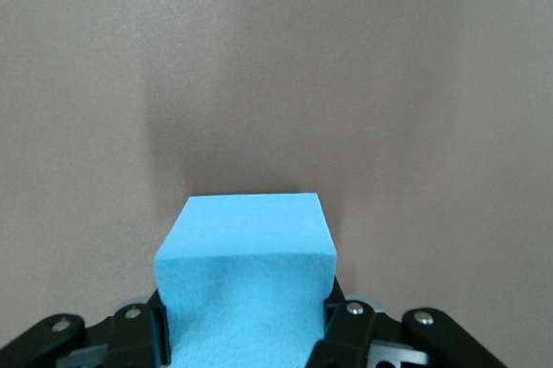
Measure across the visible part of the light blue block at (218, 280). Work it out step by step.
Actual size ≈ 5.7 cm
Endpoints: (156, 280), (332, 280)
Size in the image = 332 - 156 = 176 px
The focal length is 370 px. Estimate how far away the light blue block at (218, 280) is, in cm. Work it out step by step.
Distance from the camera = focal length · actual size / size in the image = 370 · 5.7 / 176 = 12.0 cm
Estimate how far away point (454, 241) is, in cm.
19.1
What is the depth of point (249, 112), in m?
0.174
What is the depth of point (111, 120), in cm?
16.8
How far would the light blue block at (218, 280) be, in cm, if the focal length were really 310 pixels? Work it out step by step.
Distance from the camera = focal length · actual size / size in the image = 310 · 5.7 / 176 = 10.0 cm
